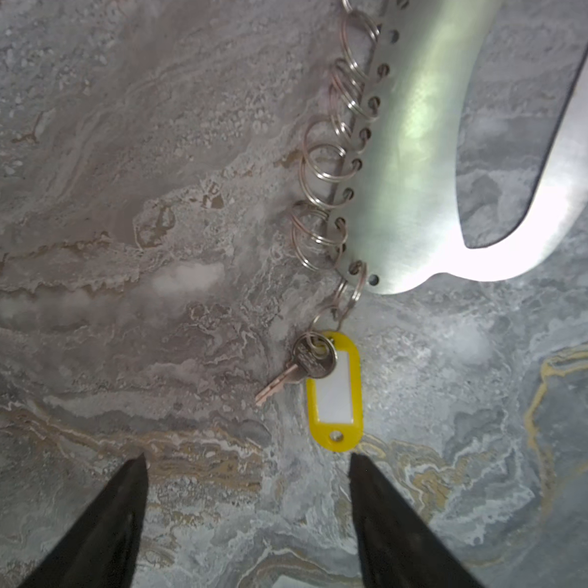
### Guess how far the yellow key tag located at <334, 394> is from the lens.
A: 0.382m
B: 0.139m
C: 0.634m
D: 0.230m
B

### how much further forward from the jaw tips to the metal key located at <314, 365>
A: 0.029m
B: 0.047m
B

